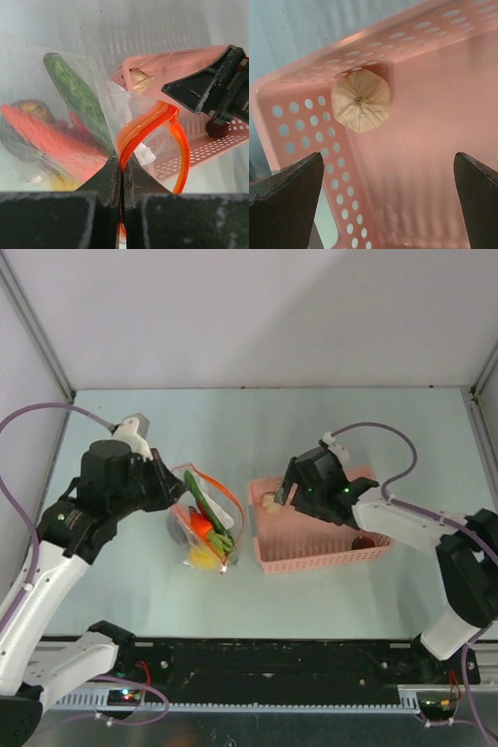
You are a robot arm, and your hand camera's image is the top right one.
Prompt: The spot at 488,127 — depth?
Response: 182 mm

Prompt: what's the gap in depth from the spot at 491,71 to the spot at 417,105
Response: 33 mm

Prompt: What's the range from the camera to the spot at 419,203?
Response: 226 mm

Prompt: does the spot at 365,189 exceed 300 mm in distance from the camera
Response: nope

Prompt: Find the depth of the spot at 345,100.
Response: 193 mm

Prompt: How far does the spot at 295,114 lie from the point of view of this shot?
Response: 205 mm

